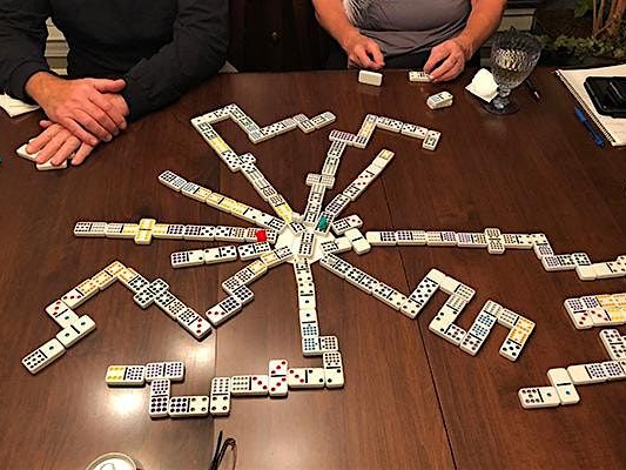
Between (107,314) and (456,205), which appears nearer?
(107,314)

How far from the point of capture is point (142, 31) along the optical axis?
69.1 inches

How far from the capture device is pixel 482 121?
1.57 meters

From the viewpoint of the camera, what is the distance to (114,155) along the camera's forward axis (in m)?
1.45

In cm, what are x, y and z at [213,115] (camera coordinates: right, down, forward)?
(-24, -29, 154)

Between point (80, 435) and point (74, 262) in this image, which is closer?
point (80, 435)

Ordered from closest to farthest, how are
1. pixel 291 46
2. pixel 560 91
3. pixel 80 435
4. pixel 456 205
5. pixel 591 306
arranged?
pixel 80 435, pixel 591 306, pixel 456 205, pixel 560 91, pixel 291 46

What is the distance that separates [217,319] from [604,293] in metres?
0.71

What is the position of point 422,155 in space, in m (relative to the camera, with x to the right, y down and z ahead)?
(0.25, -0.18, 1.47)

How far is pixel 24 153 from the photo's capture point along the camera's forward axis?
1.42 meters

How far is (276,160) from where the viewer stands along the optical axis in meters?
1.44

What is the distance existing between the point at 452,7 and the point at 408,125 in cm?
62

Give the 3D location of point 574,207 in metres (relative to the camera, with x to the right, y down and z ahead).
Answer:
(0.56, -0.06, 1.35)

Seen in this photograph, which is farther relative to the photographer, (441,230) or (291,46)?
(291,46)

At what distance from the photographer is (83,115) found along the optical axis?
4.74ft

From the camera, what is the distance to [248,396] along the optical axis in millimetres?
1005

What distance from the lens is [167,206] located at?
1.32m

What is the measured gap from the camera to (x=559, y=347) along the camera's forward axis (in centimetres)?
109

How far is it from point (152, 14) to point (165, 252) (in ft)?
2.66

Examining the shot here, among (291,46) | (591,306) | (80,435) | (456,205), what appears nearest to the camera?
(80,435)

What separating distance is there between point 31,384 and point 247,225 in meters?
0.49

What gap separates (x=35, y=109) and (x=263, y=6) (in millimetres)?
1151

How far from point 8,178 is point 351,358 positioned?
845mm
